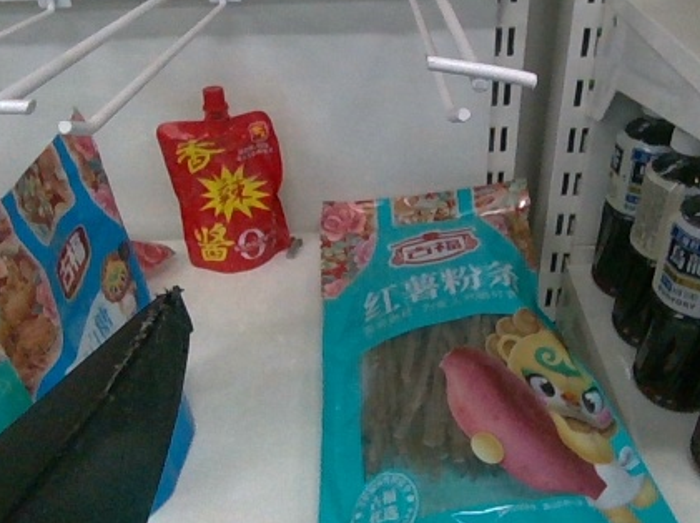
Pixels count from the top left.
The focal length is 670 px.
1. Approach-axis distance from fingertips to the teal snack bag at pixel [471, 435], please. I need it in inches. Roughly is fine. Reply in plain English.
The approach-axis offset between the TCP and the teal snack bag at pixel [471, 435] is 7 inches.
2. Lining up with the teal snack bag at pixel [471, 435] — what's the left/right and up/down move for the gripper, in inches? Roughly is fine. Reply in plain English.
The horizontal and vertical correction to target the teal snack bag at pixel [471, 435] is 1 inch right and 11 inches down.
